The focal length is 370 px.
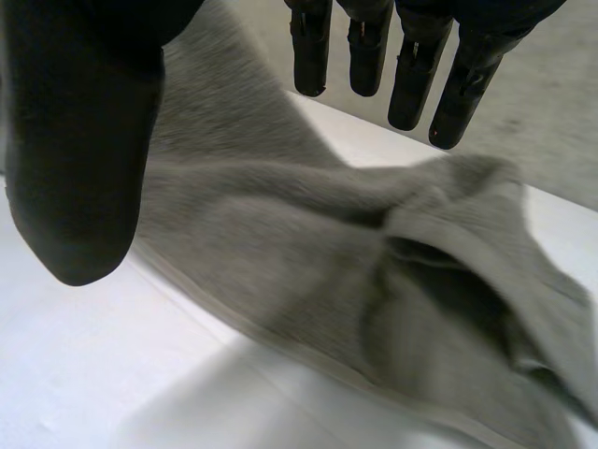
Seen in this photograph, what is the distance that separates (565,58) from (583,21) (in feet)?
0.141

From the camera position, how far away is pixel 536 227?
16.46 inches

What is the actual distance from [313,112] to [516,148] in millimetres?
332

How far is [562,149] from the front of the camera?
0.526m

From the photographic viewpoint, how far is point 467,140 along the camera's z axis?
595 millimetres

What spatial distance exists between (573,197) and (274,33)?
0.604m

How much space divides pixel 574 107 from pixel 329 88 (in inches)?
15.44

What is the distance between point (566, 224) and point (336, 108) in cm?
42.9

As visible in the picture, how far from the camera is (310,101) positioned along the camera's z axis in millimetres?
723

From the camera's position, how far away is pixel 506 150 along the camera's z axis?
56.7 centimetres

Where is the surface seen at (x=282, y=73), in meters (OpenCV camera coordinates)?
(-0.027, -0.306, 0.760)

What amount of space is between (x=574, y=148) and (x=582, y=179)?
46 millimetres

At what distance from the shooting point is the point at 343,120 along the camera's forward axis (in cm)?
65.3

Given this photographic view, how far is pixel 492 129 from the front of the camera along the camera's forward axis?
0.570 metres

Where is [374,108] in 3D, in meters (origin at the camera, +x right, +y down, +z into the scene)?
(0.143, -0.206, 0.670)

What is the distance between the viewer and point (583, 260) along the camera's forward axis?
37.2cm

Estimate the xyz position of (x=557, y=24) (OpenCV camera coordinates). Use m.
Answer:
(0.348, -0.262, 0.486)

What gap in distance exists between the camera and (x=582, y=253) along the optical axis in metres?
0.384
